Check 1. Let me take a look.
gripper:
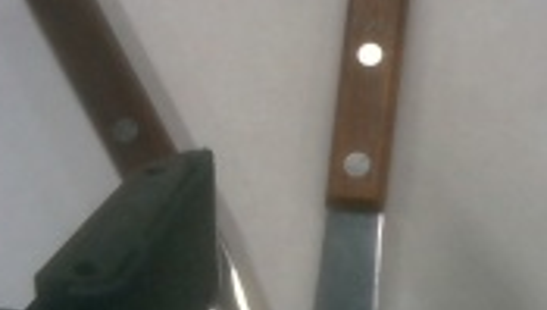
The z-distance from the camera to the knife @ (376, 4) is 0.165 m.
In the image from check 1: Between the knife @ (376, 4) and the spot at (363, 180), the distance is 0.045 m.
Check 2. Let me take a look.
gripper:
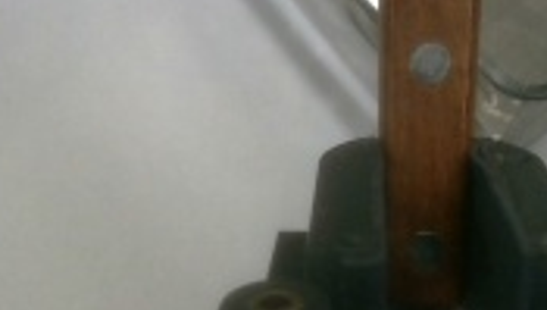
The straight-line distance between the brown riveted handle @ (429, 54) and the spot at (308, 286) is 0.031 m.
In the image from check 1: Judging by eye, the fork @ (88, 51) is 0.180 m from the camera.
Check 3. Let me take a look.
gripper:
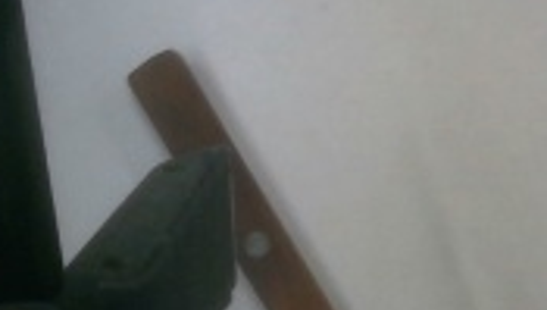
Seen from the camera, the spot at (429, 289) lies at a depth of 0.170 m.
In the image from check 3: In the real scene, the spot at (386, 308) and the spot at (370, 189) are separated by 0.031 m, point to point.
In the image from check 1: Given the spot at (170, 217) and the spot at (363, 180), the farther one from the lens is the spot at (363, 180).
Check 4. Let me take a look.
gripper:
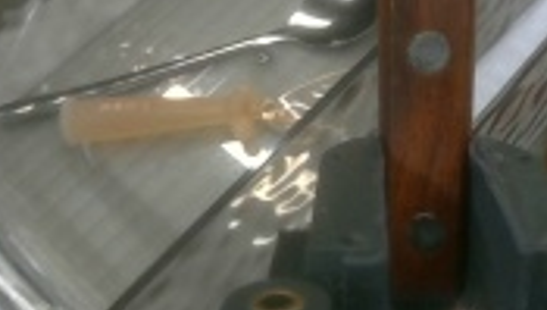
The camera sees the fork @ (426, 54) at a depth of 0.085 m.
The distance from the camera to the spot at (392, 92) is 0.087 m.
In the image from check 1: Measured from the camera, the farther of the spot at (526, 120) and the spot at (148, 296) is the spot at (526, 120).
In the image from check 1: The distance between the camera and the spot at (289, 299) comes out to 0.158 m.
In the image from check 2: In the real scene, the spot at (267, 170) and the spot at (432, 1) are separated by 0.139 m, point to point.
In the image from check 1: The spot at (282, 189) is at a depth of 0.166 m.
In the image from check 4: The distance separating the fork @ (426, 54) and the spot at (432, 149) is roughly 0.012 m.
